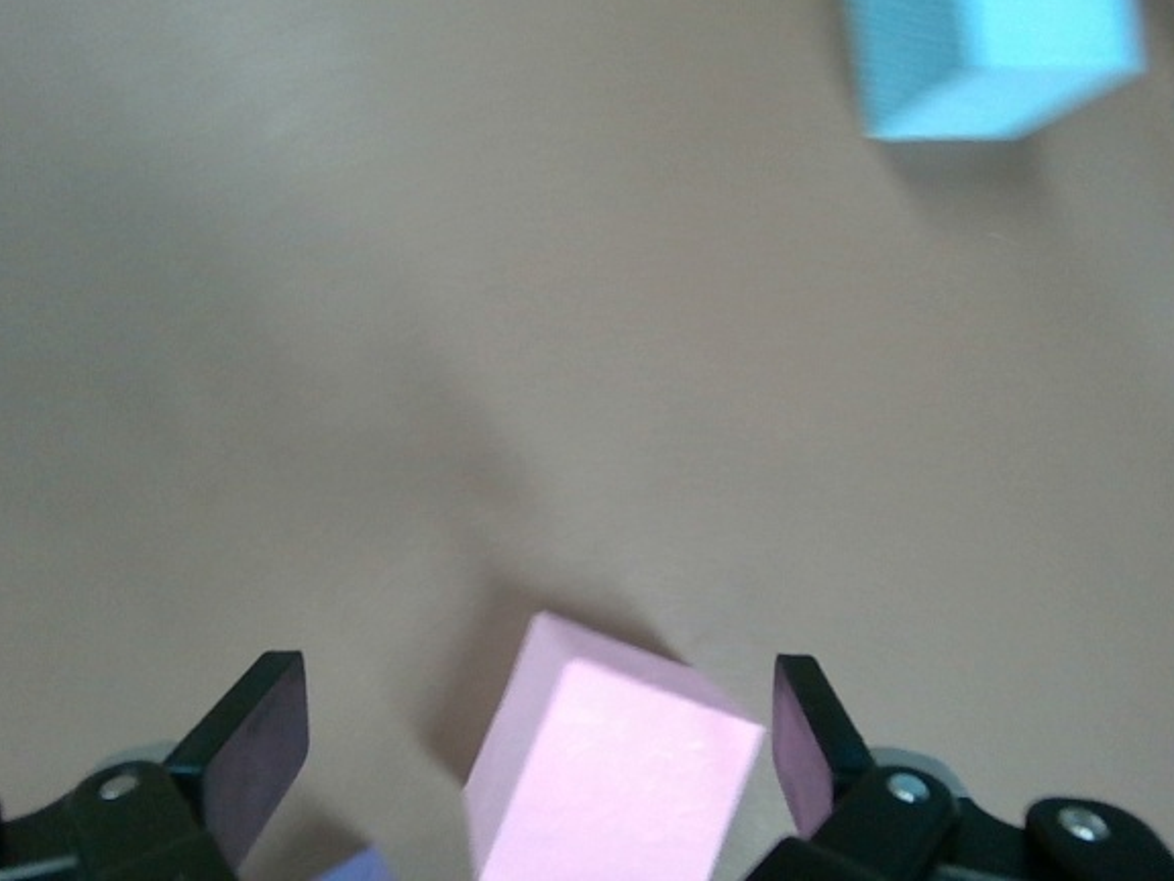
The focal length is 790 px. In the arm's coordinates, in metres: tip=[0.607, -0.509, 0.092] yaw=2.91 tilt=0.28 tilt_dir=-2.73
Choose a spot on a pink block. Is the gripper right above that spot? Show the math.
Pink block: pixel (616, 757)
Where the gripper would land: (492, 611)
Offset right in the picture: about 0.027 m
Offset up in the picture: about -0.030 m
Picture right, in the arm's axes = (cos(yaw), sin(yaw)) = (cos(2.91), sin(2.91)) = (-0.973, 0.230)
Picture up, in the arm's axes = (-sin(yaw), cos(yaw)) = (-0.230, -0.973)
Move = offset right * picture right + offset up * picture up = 0.027 * (-0.973, 0.230) + (-0.030) * (-0.230, -0.973) = (-0.019, 0.035) m
New position = tip + move = (0.607, -0.509) + (-0.019, 0.035) = (0.588, -0.474) m
Distance to move = sqrt((-0.019)^2 + 0.035^2) = 0.040 m
Lined up (within 0.02 m)? 0.040 >= 0.02, so no
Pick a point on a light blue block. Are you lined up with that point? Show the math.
Light blue block: pixel (993, 19)
Where the gripper would land: (492, 611)
Offset right in the picture: about 0.153 m
Offset up in the picture: about 0.185 m
Picture right, in the arm's axes = (cos(yaw), sin(yaw)) = (cos(2.91), sin(2.91)) = (-0.973, 0.230)
Picture up, in the arm's axes = (-sin(yaw), cos(yaw)) = (-0.230, -0.973)
Move = offset right * picture right + offset up * picture up = 0.153 * (-0.973, 0.230) + 0.185 * (-0.230, -0.973) = (-0.191, -0.145) m
New position = tip + move = (0.607, -0.509) + (-0.191, -0.145) = (0.416, -0.654) m
Distance to move = sqrt((-0.191)^2 + (-0.145)^2) = 0.240 m
Lined up (within 0.02 m)? 0.240 >= 0.02, so no
